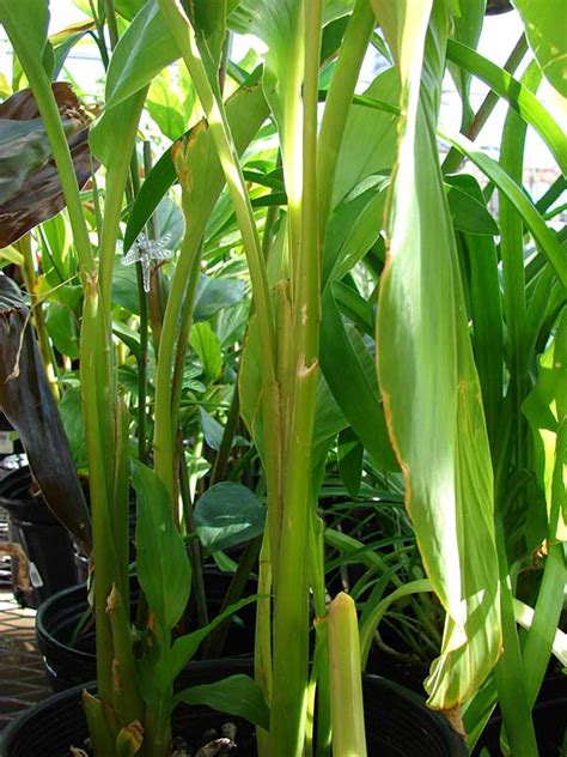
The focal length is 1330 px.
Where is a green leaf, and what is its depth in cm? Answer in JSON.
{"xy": [354, 381], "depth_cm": 121.5}
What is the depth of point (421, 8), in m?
0.895
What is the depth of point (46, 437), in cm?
132.5
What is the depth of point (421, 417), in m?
0.879
